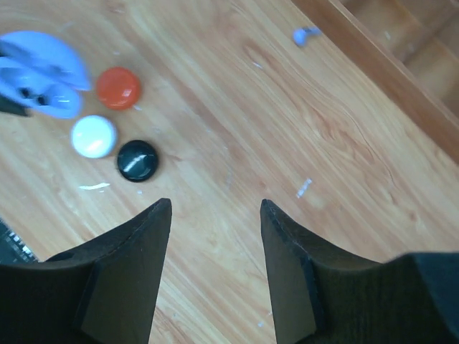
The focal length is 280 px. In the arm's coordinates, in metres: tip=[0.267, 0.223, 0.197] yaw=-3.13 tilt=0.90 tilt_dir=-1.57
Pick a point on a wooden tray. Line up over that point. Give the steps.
Wooden tray: at (402, 42)
Going straight down, the gripper lands at: (219, 191)
Offset right in the image ≈ 0.217 m
Offset up in the image ≈ 0.175 m
Image right, in the arm's axes = (cos(yaw), sin(yaw)) = (cos(-3.13), sin(-3.13)) = (-1.000, -0.012)
Image up, in the arm's axes = (-sin(yaw), cos(yaw)) = (0.012, -1.000)
Move = offset right · image right + offset up · image up = 0.217 · (-1.000, -0.012) + 0.175 · (0.012, -1.000) = (-0.215, -0.178) m
Target = tip + move = (0.267, 0.223) + (-0.215, -0.178) = (0.052, 0.045) m
Distance to move = √((-0.215)² + (-0.178)²) = 0.279 m
Lined up before moving (within 0.02 m)? 0.279 ≥ 0.02, so no
